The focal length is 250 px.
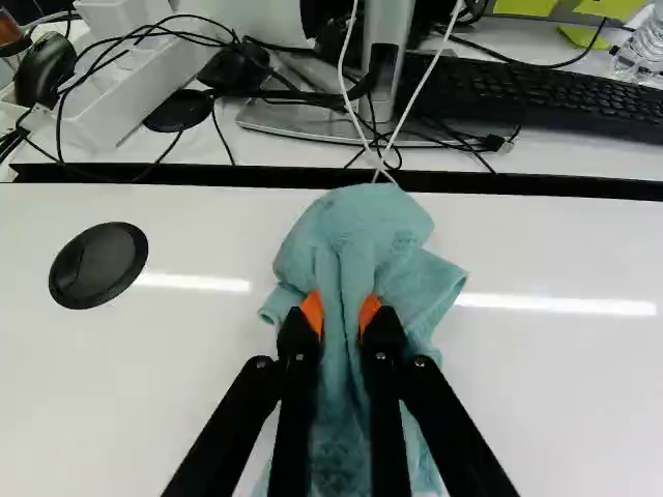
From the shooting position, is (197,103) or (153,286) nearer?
(153,286)

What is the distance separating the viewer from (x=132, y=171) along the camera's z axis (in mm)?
280

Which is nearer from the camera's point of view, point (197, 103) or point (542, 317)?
point (542, 317)

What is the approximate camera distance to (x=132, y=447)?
16.5 centimetres

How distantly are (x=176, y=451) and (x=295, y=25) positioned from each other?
46.9 centimetres

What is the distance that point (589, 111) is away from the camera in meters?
0.280

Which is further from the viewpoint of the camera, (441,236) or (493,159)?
(493,159)

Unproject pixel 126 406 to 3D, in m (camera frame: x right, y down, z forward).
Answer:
(-0.156, 0.109, 0.176)

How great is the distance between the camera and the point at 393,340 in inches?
4.74

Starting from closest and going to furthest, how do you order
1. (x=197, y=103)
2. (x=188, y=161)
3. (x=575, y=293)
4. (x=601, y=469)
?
(x=601, y=469)
(x=575, y=293)
(x=188, y=161)
(x=197, y=103)

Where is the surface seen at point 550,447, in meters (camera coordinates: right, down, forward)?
(0.146, 0.133, 0.167)

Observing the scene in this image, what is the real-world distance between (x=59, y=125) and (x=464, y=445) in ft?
1.415

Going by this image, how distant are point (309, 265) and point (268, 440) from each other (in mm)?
126

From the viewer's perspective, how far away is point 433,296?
172mm

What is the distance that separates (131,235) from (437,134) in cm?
34.5

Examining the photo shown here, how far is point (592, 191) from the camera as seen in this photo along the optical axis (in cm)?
27.7

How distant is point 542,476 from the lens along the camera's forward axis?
0.524 feet

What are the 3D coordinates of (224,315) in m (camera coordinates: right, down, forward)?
(-0.098, 0.048, 0.207)

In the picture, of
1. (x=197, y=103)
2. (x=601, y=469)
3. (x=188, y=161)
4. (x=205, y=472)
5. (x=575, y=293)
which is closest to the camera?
(x=205, y=472)

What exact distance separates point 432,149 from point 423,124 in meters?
0.032

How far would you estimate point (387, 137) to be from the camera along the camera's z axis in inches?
11.11

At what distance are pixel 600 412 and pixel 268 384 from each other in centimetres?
24.0

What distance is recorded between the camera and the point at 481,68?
31.6 cm
